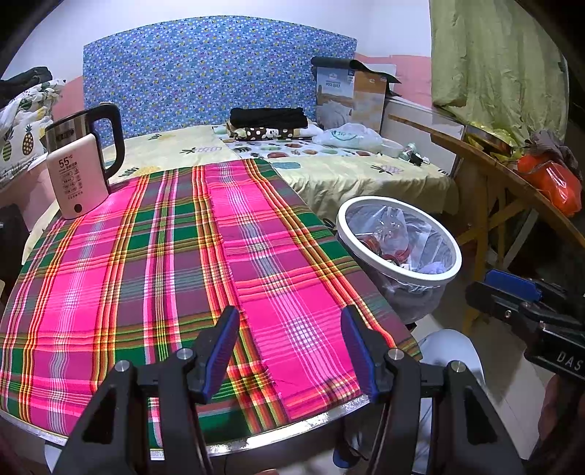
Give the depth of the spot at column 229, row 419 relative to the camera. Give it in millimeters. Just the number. 131
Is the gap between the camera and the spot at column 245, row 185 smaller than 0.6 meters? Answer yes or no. Yes.
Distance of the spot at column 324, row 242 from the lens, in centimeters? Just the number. 31.3
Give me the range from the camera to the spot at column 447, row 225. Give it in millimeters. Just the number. 1054
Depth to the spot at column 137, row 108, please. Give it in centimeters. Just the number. 95.2
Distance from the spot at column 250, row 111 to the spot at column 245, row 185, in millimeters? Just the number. 902
